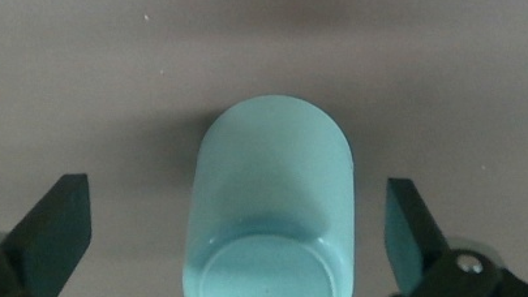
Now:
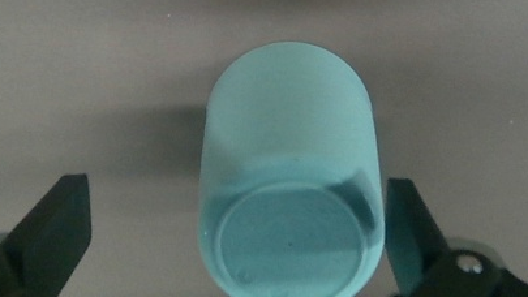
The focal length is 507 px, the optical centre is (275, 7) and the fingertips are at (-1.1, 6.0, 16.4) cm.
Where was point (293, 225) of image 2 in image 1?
[270, 274]
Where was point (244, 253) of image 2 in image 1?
out of view
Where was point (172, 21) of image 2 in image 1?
[170, 52]
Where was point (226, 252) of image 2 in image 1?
out of view
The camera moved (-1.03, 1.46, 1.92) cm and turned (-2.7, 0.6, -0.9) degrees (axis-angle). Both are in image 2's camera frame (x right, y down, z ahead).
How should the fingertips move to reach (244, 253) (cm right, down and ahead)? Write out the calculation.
Same point in image 1: out of view, so can't triangulate
Depth ≈ 14.5 cm
Right of the camera = (x - centre x) × depth / focal length = (244 - 275) × 14.5 / 507 = -0.9 cm
Down from the camera = (y - centre y) × depth / focal length = (253 - 7) × 14.5 / 507 = 7.0 cm
From the fingertips = (right, down, depth) - fingertips = (-0.9, 7.0, 14.5) - (-1.1, 6.0, 16.4) = (0.2, 1.0, -1.9) cm
Between the fingers? yes
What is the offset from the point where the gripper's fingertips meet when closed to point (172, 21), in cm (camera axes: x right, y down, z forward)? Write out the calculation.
Same point in image 1: (170, 52)
Lens distortion: small
Without the rotation = (170, 52) rotated by (2.7, -0.6, 0.9) degrees = (164, 26)
Disparity in x = 164 - 172 = -8 px, too small to triangulate
Depth ≈ 21.9 cm
Right of the camera = (x - centre x) × depth / focal length = (172 - 275) × 21.9 / 507 = -4.4 cm
Down from the camera = (y - centre y) × depth / focal length = (21 - 7) × 21.9 / 507 = 0.6 cm
From the fingertips = (right, down, depth) - fingertips = (-4.4, 0.6, 21.9) - (-1.1, 6.0, 16.4) = (-3.3, -5.4, 5.5) cm
Between the fingers? no
